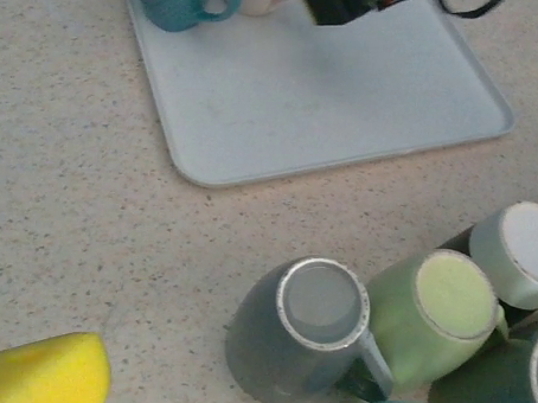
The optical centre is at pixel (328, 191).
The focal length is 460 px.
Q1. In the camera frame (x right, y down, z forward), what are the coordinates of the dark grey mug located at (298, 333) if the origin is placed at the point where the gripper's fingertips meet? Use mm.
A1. (-17, 38, 141)

